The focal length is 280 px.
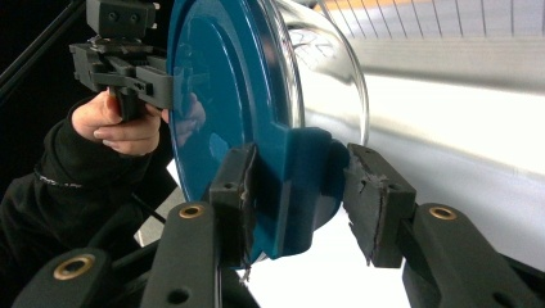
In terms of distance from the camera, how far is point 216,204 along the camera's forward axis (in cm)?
7.1

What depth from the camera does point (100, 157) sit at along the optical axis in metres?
0.324

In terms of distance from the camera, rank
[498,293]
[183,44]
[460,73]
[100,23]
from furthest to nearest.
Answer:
[460,73] > [100,23] > [183,44] > [498,293]

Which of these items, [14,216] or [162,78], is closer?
[162,78]

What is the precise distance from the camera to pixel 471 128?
0.893 ft

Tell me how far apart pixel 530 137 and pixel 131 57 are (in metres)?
0.353

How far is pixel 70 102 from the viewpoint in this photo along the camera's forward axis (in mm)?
1045

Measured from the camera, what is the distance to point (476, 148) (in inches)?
10.22

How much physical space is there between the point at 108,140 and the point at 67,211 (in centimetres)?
16.7

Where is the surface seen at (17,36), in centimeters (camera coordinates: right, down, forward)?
(-83.1, -38.3, 90.9)

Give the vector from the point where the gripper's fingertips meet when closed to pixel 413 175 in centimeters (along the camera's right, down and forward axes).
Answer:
(14.1, 1.6, 18.3)

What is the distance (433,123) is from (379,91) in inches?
3.65

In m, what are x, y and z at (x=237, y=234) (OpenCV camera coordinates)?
(-0.009, 0.021, 0.072)

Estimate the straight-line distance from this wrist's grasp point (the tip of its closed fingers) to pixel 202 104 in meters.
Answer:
0.086

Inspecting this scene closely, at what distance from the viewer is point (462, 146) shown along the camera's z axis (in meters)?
0.269

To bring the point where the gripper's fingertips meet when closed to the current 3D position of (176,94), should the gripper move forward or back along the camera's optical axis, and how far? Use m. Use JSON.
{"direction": "forward", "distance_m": 0.090}

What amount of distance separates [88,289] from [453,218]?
0.078 meters

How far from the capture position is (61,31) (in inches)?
37.39

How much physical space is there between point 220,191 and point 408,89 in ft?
1.123

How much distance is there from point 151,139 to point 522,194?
345mm

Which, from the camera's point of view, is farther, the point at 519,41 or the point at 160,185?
the point at 160,185

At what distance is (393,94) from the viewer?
35.3 cm

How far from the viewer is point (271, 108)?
3.55 inches

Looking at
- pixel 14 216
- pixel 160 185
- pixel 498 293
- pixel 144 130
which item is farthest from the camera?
pixel 160 185

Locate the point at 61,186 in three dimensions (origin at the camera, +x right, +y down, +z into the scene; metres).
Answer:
(-0.261, 0.041, 0.343)

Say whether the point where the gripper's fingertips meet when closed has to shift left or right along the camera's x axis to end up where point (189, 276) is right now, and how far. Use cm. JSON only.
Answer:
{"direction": "left", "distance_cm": 2.3}

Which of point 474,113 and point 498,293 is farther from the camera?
point 474,113
